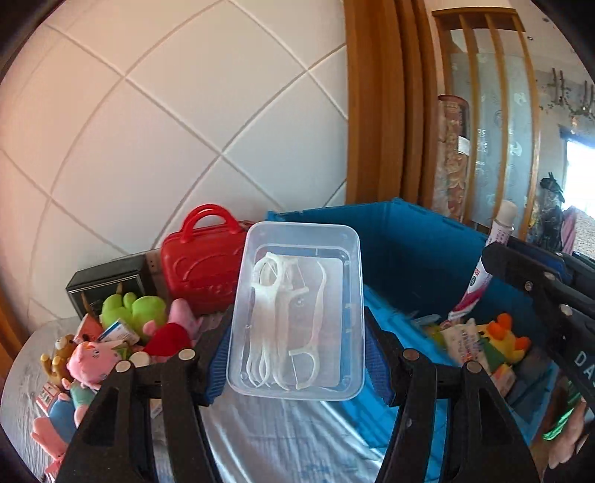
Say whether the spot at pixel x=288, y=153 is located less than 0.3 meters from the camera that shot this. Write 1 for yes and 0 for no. 0
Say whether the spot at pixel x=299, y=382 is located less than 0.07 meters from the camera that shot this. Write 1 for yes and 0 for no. 0
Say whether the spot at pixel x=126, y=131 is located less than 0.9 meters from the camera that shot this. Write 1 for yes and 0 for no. 1
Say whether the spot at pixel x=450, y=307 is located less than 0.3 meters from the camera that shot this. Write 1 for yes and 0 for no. 0
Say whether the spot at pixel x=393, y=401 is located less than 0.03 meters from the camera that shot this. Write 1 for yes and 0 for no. 0
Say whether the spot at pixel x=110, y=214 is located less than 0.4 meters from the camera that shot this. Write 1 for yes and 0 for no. 0
